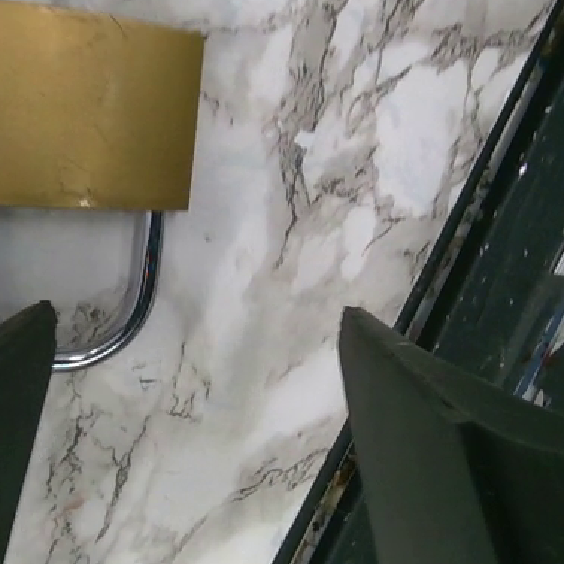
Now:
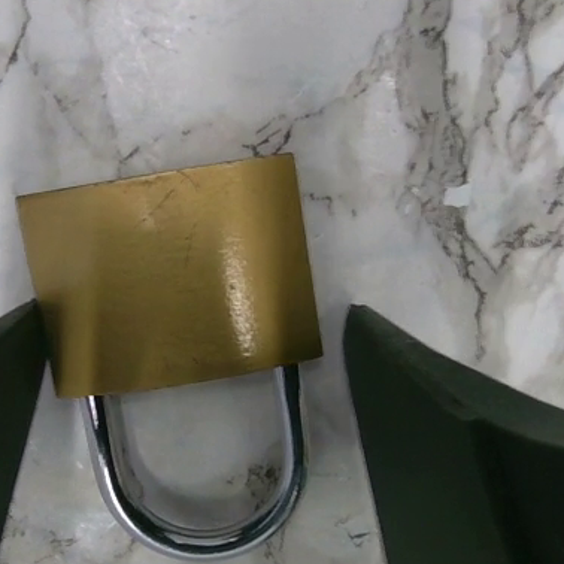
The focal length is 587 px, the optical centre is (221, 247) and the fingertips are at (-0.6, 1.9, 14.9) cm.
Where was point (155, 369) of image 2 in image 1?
[51, 189]
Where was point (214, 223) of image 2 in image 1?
[131, 76]
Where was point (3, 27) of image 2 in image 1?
out of view
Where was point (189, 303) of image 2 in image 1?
[93, 138]
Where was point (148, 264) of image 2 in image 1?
[69, 91]
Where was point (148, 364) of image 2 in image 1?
[44, 184]
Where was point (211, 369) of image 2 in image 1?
[99, 200]
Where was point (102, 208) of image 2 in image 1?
[33, 28]
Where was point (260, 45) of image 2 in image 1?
out of view
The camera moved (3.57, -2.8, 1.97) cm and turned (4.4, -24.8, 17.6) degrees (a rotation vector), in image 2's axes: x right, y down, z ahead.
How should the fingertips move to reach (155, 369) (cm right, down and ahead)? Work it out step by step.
Match in image 1: (51, 189)
Lens distortion: small
With the camera's turn undone = (51, 189) rotated by (-4.4, 24.8, -17.6) degrees = (304, 249)
Disparity in x = 304 − 155 = 149 px
Pixels from centre = 304 − 221 = 83 px
Depth = (focal length × move right − pixels from centre × move ahead) / disparity = (587 × 3.57 − 83 × 1.97) / 149 = (2095.59 − 163.51) / 149 = 1932.08 / 149 = 13.0 cm
Right of the camera = (x − centre x) × depth / focal length = (155 − 221) × 13.0 / 587 = -1.5 cm
Down from the camera = (y − centre y) × depth / focal length = (369 − 247) × 13.0 / 587 = 2.7 cm
Offset = (right, down, depth) − fingertips = (-1.5, 2.7, 13.0) − (-0.6, 1.9, 14.9) = (-0.9, 0.8, -1.9) cm
Would closing now pinch that exact spot? yes
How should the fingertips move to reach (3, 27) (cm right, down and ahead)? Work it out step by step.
Match in image 1: out of view, so can't triangulate
Depth ≈ 14.6 cm
Right of the camera = (x − centre x) × depth / focal length = (3 − 221) × 14.6 / 587 = -5.4 cm
Down from the camera = (y − centre y) × depth / focal length = (27 − 247) × 14.6 / 587 = -5.5 cm
Offset = (right, down, depth) − fingertips = (-5.4, -5.5, 14.6) − (-0.6, 1.9, 14.9) = (-4.8, -7.4, -0.3) cm
Would closing now pinch that exact spot? no
